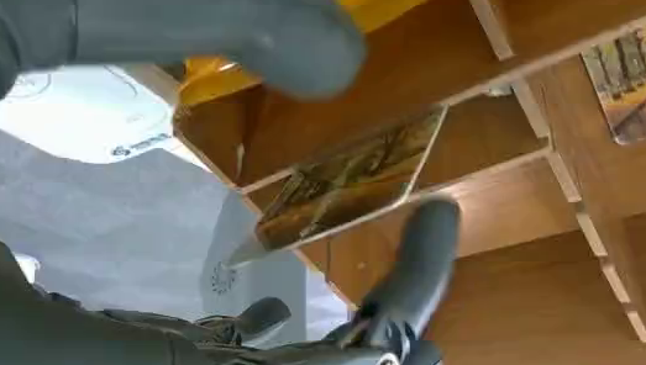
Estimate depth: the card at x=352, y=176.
Close to 140 millimetres.

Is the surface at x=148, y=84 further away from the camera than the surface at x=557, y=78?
Yes

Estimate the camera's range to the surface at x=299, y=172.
About 173 millimetres from the camera.

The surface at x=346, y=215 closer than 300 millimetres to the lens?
Yes

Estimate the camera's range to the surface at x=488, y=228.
It's about 238 millimetres away.

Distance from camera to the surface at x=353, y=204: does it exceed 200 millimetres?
No

